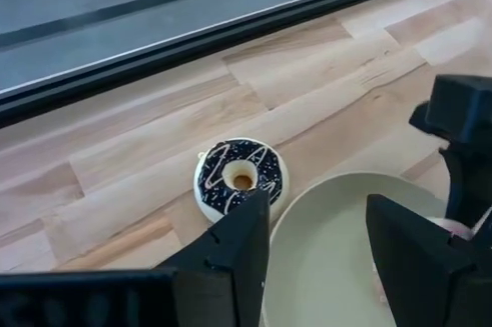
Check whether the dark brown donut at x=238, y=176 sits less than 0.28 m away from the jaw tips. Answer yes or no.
Yes

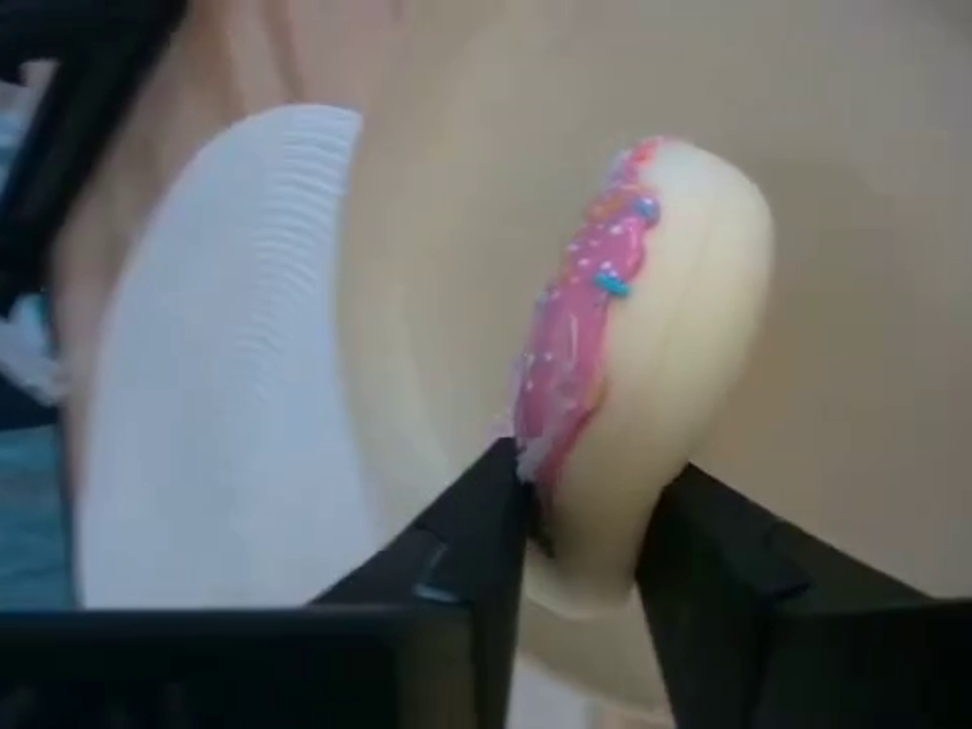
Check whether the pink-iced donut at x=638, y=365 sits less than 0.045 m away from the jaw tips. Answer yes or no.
Yes

